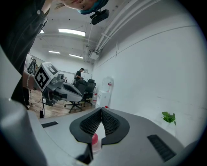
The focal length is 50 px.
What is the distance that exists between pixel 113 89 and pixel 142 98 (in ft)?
2.614

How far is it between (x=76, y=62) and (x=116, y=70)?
4.489m

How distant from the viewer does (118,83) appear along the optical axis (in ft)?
3.936

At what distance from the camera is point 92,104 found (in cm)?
198.7

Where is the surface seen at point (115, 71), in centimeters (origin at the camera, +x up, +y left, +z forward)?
(33.7, -36.5, 139.8)

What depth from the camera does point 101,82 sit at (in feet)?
7.443

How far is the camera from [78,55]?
12.256 feet

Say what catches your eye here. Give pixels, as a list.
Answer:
- apple (95,138)

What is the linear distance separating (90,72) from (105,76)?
3330 millimetres

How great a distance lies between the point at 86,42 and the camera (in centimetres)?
237.3

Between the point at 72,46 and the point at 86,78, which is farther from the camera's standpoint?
the point at 86,78

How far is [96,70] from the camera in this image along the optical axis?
3414 millimetres

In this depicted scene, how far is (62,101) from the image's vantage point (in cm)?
159.8

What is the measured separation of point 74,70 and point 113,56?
407.5 centimetres

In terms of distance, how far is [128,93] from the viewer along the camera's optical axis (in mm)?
892

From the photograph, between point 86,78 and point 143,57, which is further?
point 86,78

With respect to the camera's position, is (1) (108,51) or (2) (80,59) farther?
(2) (80,59)

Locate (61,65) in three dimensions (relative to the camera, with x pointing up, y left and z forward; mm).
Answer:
(1737, 4073, 3722)
